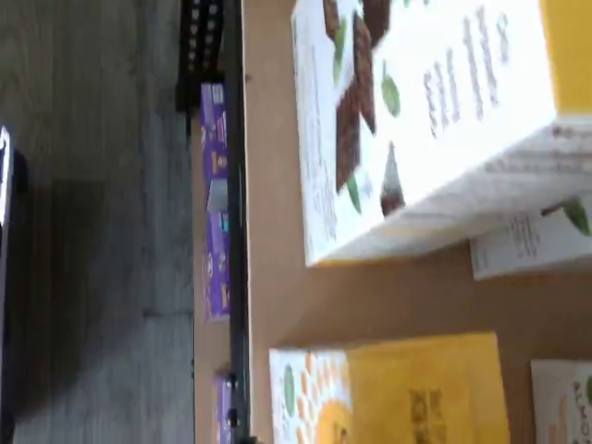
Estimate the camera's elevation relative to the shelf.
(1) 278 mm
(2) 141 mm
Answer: 1
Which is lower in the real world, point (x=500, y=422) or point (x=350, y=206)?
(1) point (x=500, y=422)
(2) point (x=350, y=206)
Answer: 2
